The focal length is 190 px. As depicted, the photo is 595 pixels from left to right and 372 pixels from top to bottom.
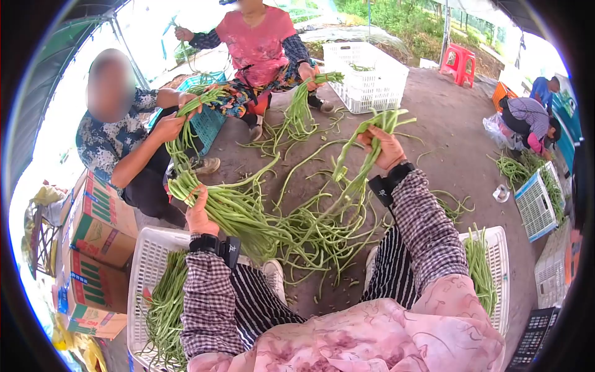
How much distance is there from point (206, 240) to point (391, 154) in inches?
17.88

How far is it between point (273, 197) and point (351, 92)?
0.77 meters

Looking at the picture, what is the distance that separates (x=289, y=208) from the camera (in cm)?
84.3

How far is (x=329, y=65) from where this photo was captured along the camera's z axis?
1.22 meters

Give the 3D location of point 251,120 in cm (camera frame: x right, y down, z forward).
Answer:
(-27.6, -40.5, 108.4)

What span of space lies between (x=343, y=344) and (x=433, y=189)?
829 mm

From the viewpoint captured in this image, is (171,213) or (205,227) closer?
(205,227)

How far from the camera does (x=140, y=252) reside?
1.714ft

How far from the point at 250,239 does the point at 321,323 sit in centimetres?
25.9

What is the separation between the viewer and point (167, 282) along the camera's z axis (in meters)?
0.55

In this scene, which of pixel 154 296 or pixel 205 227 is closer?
pixel 205 227

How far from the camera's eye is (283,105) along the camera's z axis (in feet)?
4.11

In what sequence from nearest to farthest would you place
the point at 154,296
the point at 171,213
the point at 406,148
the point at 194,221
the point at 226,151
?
the point at 194,221
the point at 154,296
the point at 171,213
the point at 406,148
the point at 226,151

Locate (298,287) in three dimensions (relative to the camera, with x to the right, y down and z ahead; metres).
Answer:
(0.005, 0.395, 0.678)

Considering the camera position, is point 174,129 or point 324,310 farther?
point 324,310

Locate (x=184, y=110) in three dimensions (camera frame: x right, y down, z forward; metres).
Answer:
(-0.401, -0.273, 0.551)

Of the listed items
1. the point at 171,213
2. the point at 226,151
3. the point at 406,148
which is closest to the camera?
the point at 171,213

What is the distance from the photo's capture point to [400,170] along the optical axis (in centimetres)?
35.0

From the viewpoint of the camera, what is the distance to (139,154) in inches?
19.59

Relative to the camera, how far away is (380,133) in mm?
375

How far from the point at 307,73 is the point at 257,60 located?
43.2 centimetres

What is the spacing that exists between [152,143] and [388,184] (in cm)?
71.1

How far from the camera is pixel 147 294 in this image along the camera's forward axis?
50.0 centimetres
